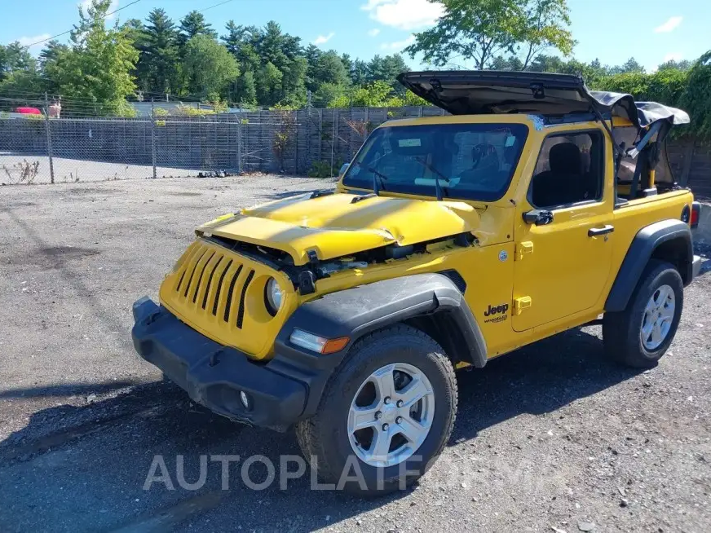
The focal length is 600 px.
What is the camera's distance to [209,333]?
10.8 ft

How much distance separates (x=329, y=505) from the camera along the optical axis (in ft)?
10.3

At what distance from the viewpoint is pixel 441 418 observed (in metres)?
3.31

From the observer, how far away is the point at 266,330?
3004 mm

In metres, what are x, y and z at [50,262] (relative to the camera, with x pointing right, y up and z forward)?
(-4.03, 0.05, 7.95)

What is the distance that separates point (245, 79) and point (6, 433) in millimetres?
73776

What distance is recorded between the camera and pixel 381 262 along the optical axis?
333 cm

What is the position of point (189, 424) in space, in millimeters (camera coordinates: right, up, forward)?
(-1088, -1035, 3941)

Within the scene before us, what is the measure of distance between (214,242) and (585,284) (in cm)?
257

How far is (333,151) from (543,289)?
20.5 meters

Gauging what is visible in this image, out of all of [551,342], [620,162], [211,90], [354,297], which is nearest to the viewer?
[354,297]

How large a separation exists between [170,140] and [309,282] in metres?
30.1

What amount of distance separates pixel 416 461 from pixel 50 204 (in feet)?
41.5

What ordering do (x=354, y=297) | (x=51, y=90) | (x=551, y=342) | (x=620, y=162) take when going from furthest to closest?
(x=51, y=90) → (x=551, y=342) → (x=620, y=162) → (x=354, y=297)

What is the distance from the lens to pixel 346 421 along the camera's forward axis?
2943 mm

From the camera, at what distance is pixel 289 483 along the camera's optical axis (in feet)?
10.9

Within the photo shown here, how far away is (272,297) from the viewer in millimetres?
3172

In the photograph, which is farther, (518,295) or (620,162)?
(620,162)

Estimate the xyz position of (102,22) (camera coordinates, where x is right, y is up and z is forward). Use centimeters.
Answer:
(-1755, 1693, 4166)

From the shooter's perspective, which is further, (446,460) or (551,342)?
(551,342)

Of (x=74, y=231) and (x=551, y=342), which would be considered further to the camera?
(x=74, y=231)

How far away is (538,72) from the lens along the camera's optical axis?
13.0 feet

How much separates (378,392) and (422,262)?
0.76 meters
